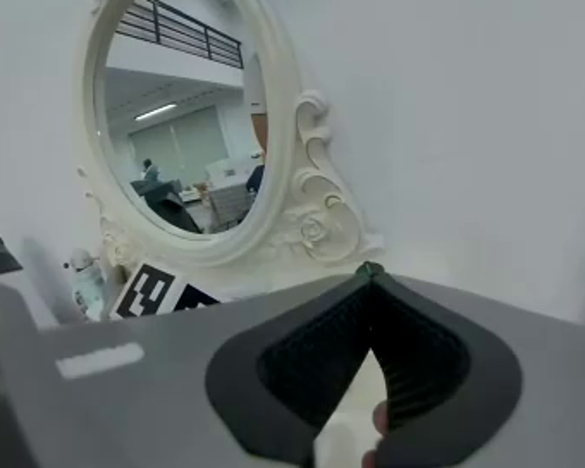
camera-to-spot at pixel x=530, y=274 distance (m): 0.490
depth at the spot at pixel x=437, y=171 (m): 0.432
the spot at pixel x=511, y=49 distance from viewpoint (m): 0.281
